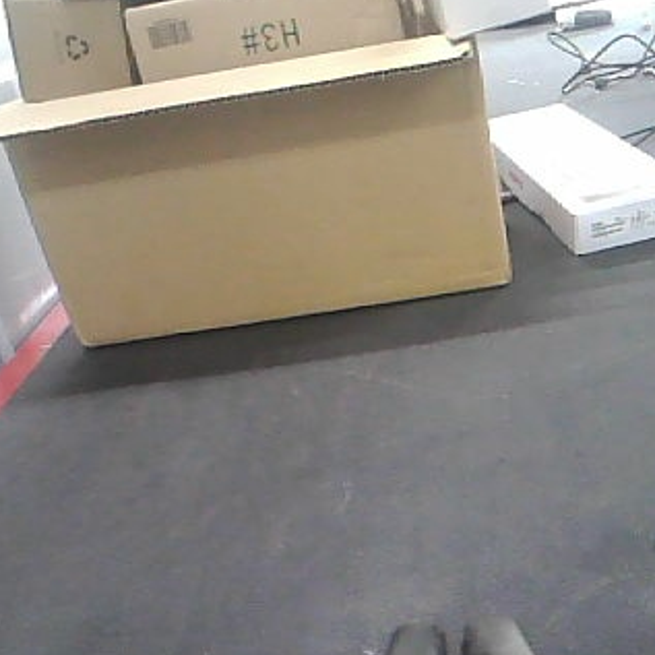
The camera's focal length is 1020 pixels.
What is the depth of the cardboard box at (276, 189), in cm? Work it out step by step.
Real span ≈ 43.7 cm
Opposite edges: (37, 227), (490, 157)
Span in the image = √((490 - 37)² + (227 - 157)²) = 458 px
Depth = focal length · real span / span in the image = 1020 · 43.7 / 458 = 97.3 cm
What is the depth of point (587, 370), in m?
0.823
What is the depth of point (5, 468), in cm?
84.7
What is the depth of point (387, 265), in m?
1.016
